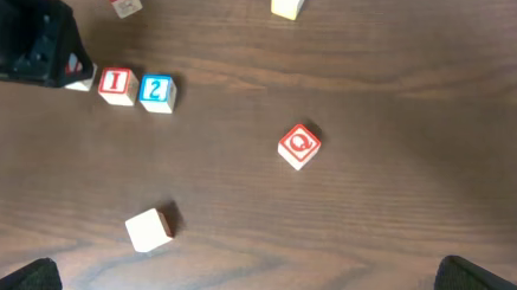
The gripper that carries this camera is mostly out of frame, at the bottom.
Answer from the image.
is the block located at (299, 143) left of the jaws
(yes/no) no
find the forward offset of the block located at (299, 143) from the fingertips along the gripper's axis
(Unit: centimetres) Leave out the unit. 26.9
